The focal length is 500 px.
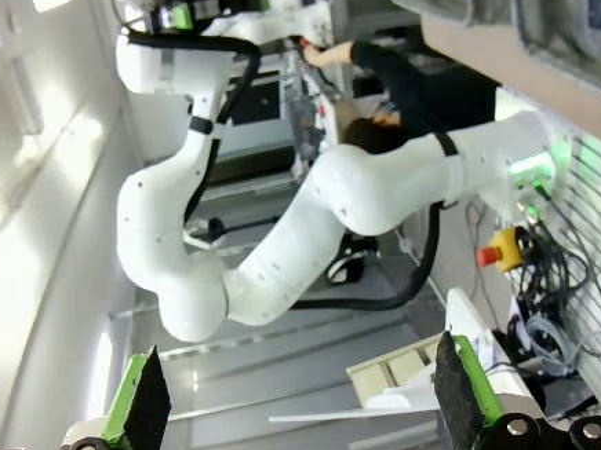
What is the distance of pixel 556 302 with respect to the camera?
0.846 metres

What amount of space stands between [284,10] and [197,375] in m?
2.724

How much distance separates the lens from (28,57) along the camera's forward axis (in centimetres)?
301.4

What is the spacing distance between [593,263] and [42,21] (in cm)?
394.5

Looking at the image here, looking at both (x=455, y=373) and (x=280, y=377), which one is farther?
(x=280, y=377)

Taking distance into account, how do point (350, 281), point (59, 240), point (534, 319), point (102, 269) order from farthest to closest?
point (350, 281), point (102, 269), point (59, 240), point (534, 319)

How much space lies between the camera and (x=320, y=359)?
370.9cm

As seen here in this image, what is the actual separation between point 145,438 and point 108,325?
11.750 feet

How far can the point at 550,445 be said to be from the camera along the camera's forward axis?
0.305 ft

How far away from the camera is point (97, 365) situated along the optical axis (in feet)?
9.969

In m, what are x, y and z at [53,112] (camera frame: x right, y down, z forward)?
(-1.788, -0.824, 3.294)

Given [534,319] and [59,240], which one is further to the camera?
[59,240]

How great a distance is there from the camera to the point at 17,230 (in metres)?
2.475

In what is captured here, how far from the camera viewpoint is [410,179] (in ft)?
2.500

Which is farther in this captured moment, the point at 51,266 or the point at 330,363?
the point at 330,363

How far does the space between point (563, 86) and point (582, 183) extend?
26.6cm

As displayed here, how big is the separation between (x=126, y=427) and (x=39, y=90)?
363.7cm

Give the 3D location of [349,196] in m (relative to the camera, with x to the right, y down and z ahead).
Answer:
(0.072, -0.043, 0.740)

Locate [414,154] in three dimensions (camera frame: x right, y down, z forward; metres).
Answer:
(0.181, -0.112, 0.785)

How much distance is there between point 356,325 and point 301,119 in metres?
1.873

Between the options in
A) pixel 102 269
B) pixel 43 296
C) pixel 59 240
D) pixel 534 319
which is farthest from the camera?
pixel 102 269

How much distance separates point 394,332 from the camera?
382.9cm

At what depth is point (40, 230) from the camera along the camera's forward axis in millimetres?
2752
